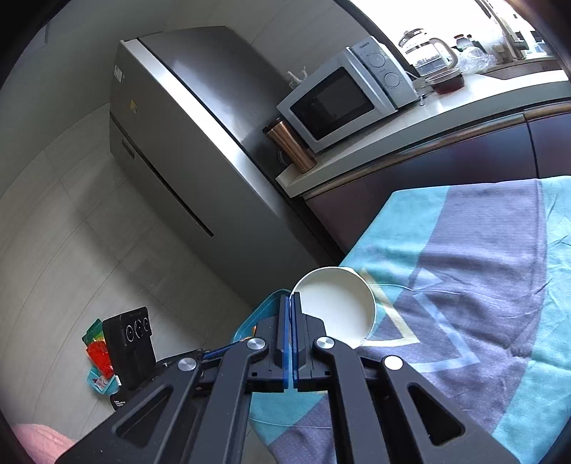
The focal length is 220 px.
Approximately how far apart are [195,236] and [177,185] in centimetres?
37.4

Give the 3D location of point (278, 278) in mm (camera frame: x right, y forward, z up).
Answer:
(-42, 1019, -145)

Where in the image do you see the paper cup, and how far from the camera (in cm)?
[335, 311], 14.3 cm

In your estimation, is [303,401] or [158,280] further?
[158,280]

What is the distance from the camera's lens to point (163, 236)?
1.280 m

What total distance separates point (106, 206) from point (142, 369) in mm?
1399

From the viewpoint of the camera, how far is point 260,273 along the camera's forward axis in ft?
3.537

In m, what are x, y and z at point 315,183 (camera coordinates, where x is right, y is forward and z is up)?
(0.087, 0.644, 0.193)

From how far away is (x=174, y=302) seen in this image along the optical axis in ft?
4.086

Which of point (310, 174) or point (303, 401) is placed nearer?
point (303, 401)

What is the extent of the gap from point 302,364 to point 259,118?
85.4 centimetres

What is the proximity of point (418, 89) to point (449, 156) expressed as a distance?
0.371 metres

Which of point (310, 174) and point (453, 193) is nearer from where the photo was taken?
point (453, 193)

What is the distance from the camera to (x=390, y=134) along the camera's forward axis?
0.419 m

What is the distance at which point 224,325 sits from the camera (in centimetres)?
142.1

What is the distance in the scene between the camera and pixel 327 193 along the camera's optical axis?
651mm

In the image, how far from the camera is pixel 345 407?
4.7 cm

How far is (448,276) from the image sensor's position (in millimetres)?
191
